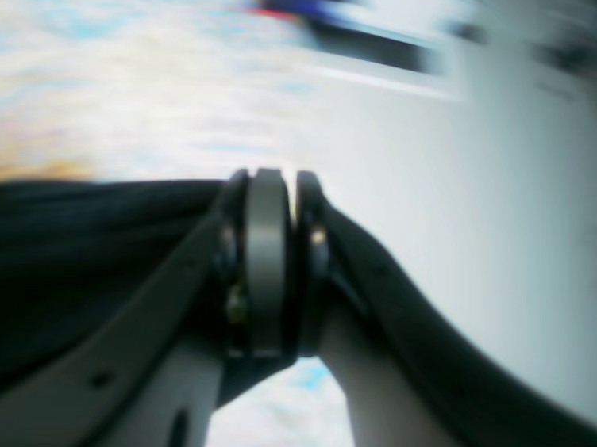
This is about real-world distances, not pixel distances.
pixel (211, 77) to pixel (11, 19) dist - 16.1 centimetres
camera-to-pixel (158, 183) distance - 34.1 centimetres
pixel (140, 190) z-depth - 32.7 centimetres
